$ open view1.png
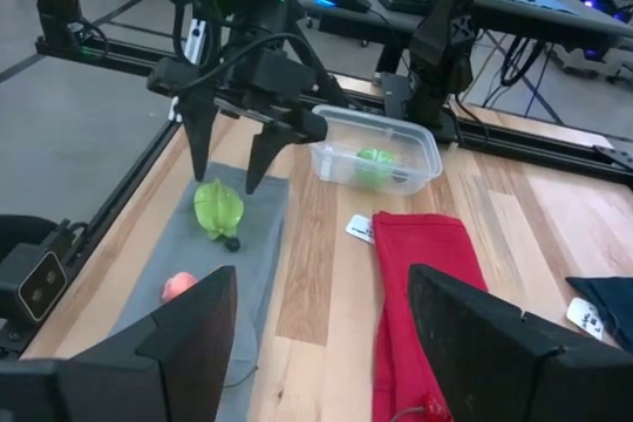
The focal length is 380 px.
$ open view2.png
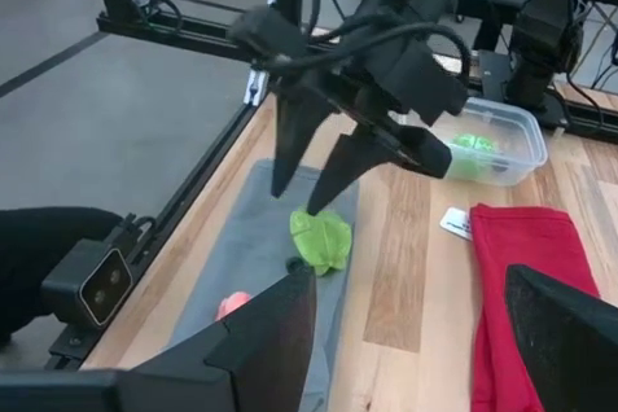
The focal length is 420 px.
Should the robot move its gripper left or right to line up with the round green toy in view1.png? left
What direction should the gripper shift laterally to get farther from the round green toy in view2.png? left
